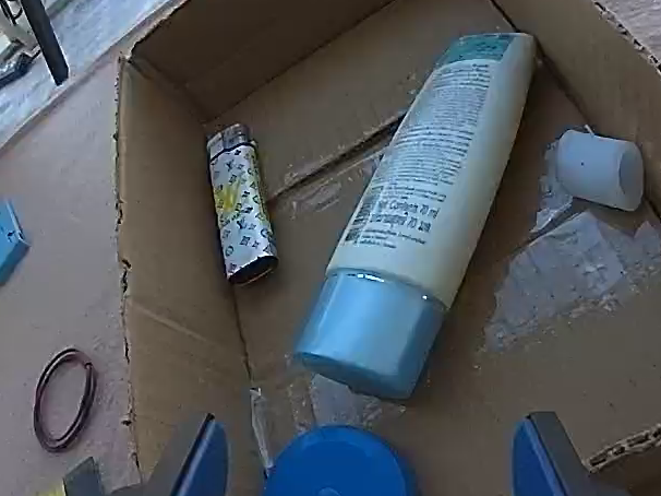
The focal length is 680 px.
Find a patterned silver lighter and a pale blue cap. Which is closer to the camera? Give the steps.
Patterned silver lighter: at (244, 232), depth ≈ 26.8 cm
Pale blue cap: at (365, 335), depth ≈ 19.3 cm
Compare the depths: 19.3 < 26.8
Answer: pale blue cap
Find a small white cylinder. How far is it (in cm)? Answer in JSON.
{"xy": [596, 168], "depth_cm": 19.5}
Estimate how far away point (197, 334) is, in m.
0.237
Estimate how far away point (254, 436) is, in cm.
23.1
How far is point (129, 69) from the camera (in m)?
0.299
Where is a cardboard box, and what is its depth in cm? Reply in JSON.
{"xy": [645, 335], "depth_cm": 18.2}
